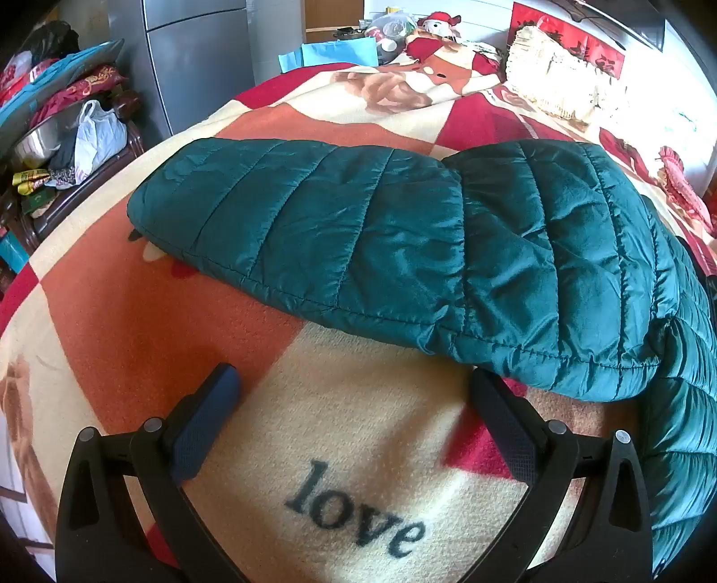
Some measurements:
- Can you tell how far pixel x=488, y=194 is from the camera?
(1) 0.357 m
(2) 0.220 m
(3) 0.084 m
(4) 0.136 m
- (4) 0.136 m
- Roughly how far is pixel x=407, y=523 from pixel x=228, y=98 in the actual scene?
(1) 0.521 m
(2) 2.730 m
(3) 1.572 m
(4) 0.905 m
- (3) 1.572 m
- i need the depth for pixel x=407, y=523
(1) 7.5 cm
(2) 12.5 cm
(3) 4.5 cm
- (1) 7.5 cm
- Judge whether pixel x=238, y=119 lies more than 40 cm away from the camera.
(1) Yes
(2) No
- (2) No
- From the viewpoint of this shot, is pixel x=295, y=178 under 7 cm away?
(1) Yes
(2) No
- (2) No
